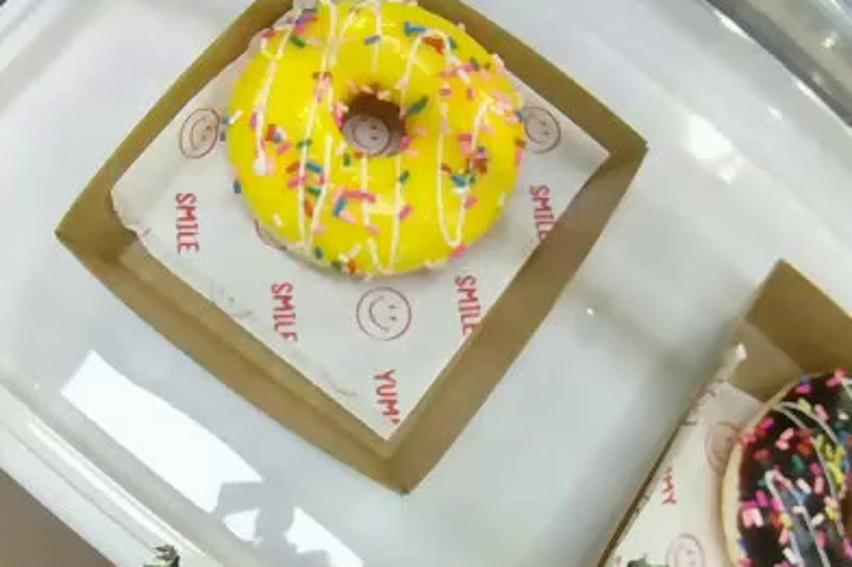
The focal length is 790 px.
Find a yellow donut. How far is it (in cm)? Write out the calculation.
Pixel: (392, 198)
Endpoints: (230, 108), (518, 165)
Size in the image = √((518 − 230)² + (165 − 108)²) = 294 px
True size ≈ 9.1 cm
Depth = focal length × true size ÷ size in the image = 790 × 9.1 ÷ 294 = 24.5 cm
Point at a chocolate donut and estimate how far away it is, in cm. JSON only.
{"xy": [835, 426], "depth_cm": 22.9}
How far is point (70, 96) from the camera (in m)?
0.247
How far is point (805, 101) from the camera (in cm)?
28.4
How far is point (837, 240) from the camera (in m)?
0.282
